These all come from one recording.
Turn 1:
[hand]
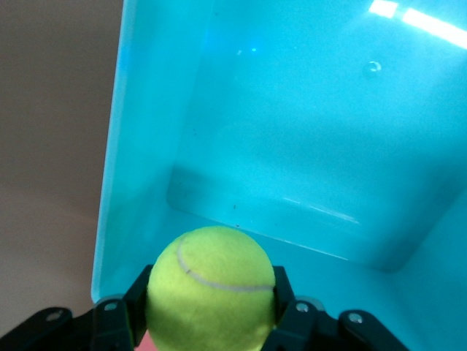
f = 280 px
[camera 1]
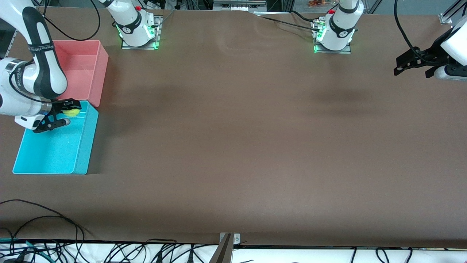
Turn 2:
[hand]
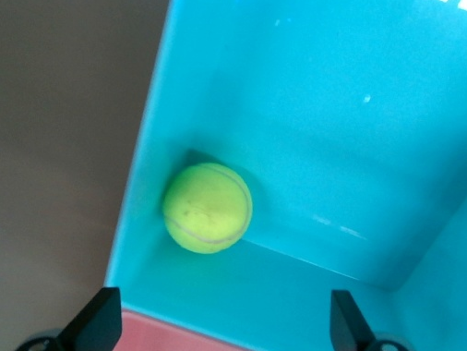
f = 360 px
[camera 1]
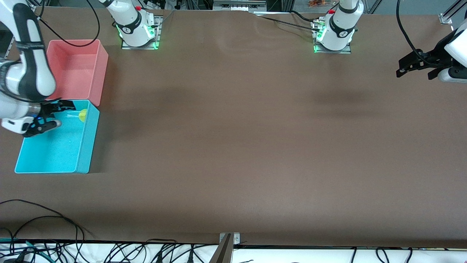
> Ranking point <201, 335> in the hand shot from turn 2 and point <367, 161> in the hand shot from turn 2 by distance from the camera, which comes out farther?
Point <367, 161> in the hand shot from turn 2.
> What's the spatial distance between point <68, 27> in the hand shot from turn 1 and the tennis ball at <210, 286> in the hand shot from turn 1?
19.4 centimeters.
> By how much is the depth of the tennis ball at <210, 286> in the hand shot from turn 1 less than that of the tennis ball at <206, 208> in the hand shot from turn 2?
11.2 centimeters.
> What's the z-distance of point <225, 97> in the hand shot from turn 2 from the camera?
25.1 centimeters.
